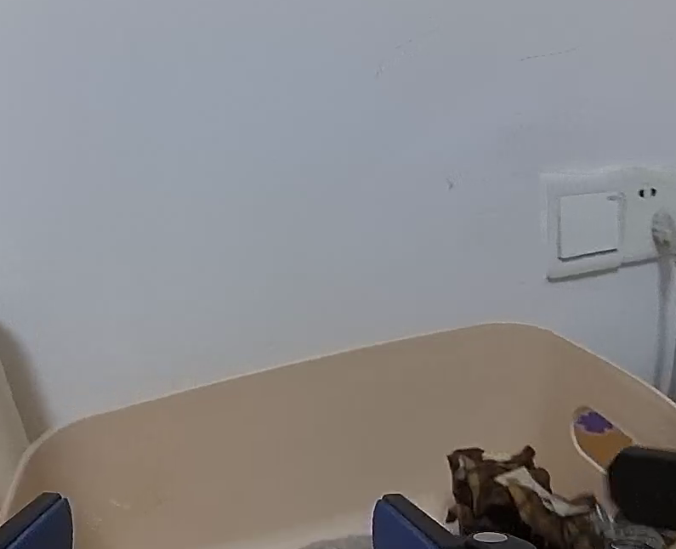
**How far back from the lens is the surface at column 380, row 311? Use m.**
0.468 m.

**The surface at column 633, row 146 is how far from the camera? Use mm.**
515 mm.

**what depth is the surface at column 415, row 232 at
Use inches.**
18.2 in.

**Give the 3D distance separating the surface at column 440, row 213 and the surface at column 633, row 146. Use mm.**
209 mm.

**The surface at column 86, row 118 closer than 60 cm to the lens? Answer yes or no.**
Yes.

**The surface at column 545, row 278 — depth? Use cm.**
51.3 cm.

